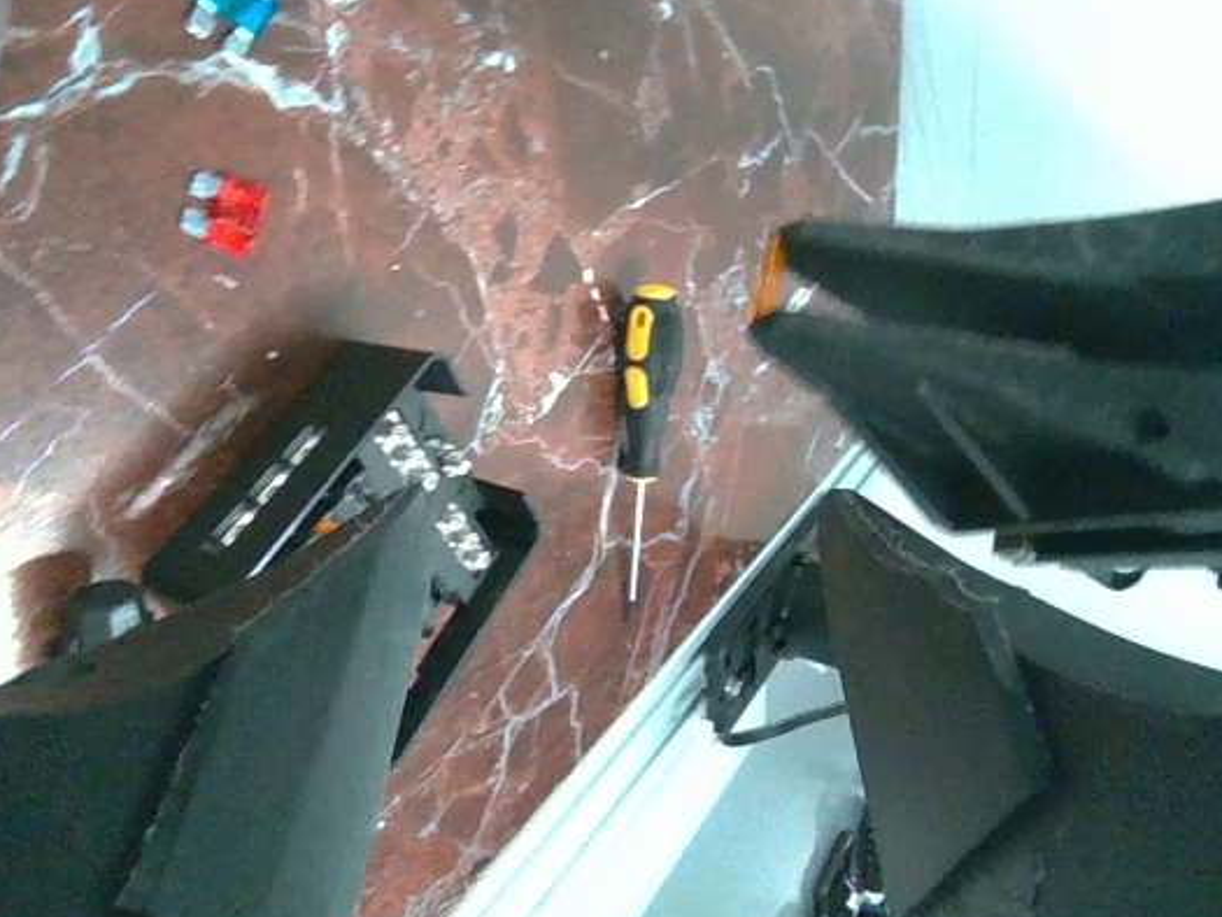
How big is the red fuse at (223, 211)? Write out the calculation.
Real size ≈ 1.7 cm
Opposite edges: (213, 243), (235, 177)
Size in the image = √((235 - 213)² + (243 - 177)²) = 70 px
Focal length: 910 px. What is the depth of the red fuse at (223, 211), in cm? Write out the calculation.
Depth = focal length × real size / size in the image = 910 × 1.7 / 70 = 22.1 cm
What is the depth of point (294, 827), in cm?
9.0
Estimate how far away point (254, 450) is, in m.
0.23
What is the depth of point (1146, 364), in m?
0.20
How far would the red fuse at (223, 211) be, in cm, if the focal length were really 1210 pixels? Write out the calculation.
Depth = focal length × real size / size in the image = 1210 × 1.7 / 70 = 29.4 cm
